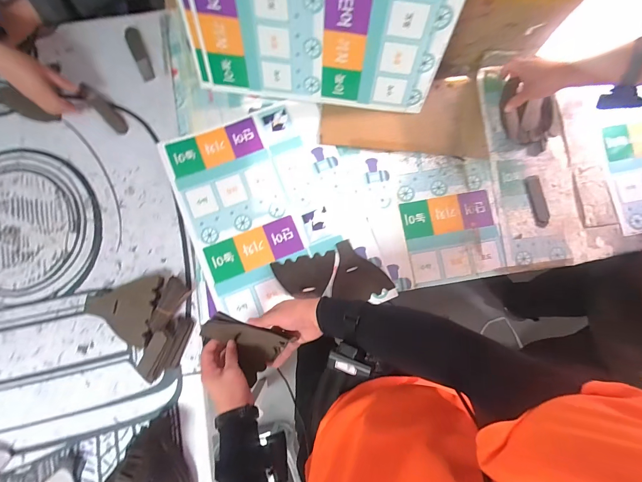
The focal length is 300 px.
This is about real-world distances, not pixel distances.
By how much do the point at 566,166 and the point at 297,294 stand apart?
736mm

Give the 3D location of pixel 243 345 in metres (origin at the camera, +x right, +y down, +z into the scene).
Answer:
(-0.147, 0.197, 0.569)

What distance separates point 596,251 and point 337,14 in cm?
79.3

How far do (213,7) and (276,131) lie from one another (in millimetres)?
258

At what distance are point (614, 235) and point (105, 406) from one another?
49.46 inches

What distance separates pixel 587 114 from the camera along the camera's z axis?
0.755m

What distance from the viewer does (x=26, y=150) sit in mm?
705

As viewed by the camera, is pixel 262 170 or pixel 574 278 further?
pixel 574 278

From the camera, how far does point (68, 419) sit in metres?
0.677

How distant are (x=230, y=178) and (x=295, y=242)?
215mm

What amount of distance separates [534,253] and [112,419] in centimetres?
103.9

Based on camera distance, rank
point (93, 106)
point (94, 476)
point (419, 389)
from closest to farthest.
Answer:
point (419, 389)
point (94, 476)
point (93, 106)

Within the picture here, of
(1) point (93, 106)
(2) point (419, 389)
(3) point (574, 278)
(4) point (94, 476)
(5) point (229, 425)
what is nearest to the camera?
(2) point (419, 389)

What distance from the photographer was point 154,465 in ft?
1.985

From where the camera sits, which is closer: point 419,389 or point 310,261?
point 419,389

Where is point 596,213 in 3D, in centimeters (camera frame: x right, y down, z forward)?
(67.0, -6.7, 73.3)

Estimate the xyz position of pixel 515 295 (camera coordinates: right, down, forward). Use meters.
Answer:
(0.927, 0.261, 1.433)

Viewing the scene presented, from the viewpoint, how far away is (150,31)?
0.746 meters

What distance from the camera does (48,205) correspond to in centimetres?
69.2

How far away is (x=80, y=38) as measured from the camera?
2.409 ft

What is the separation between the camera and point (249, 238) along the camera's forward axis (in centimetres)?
69.1

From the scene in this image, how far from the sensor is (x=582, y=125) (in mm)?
758

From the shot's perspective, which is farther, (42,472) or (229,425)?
(42,472)
